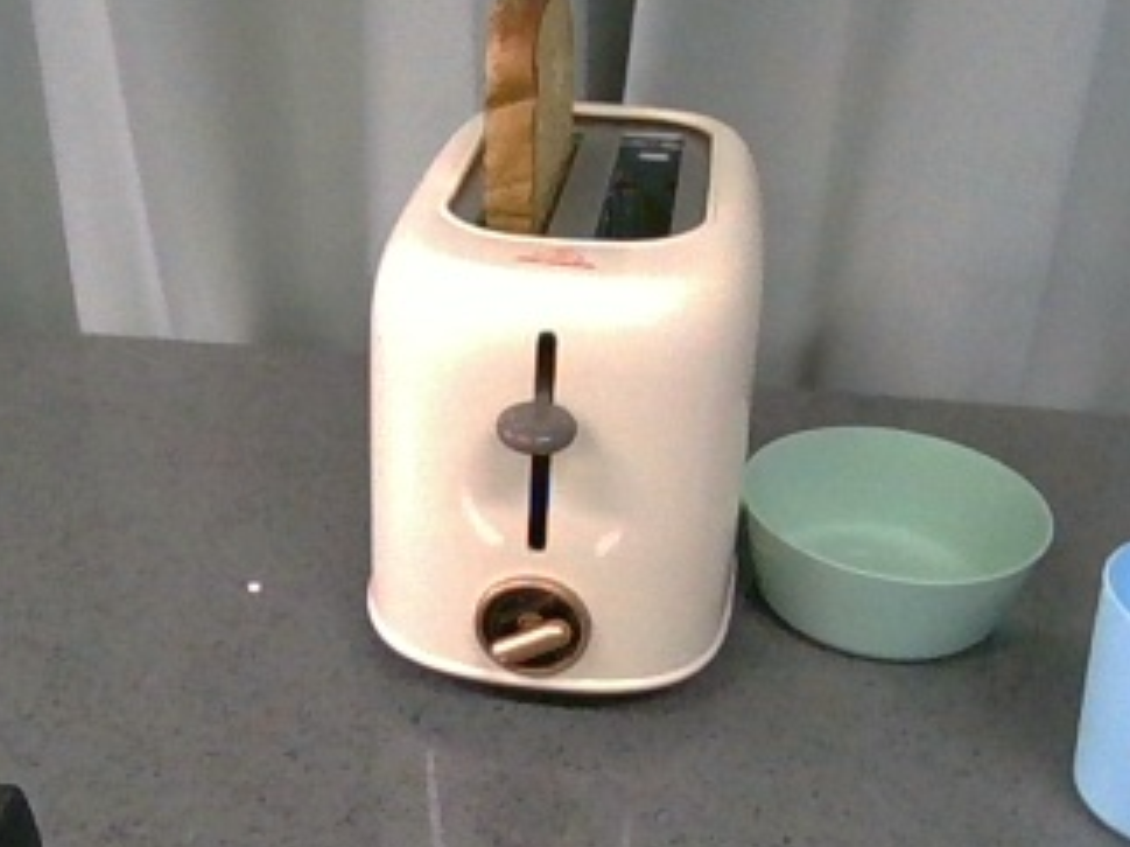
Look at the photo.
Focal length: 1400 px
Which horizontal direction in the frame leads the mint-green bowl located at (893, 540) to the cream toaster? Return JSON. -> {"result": "left"}
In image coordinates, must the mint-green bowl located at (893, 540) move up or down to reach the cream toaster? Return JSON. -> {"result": "up"}
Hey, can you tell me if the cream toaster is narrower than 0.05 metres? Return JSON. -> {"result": false}
